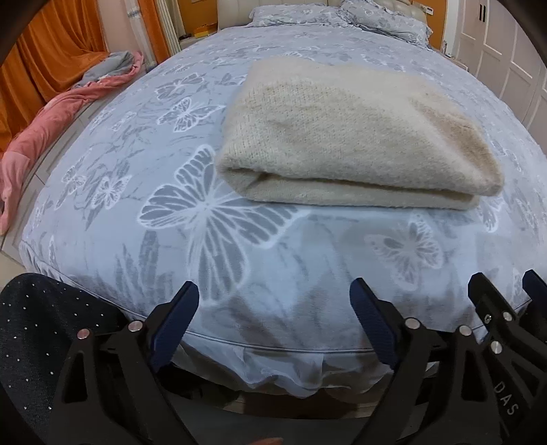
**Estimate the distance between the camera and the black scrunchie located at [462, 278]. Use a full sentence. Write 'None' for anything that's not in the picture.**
None

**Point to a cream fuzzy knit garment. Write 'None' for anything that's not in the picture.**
[348, 137]

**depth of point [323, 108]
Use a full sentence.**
Point [323, 108] lies at roughly 12.4 cm from the camera.

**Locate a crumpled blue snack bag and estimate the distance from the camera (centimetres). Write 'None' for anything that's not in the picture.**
None

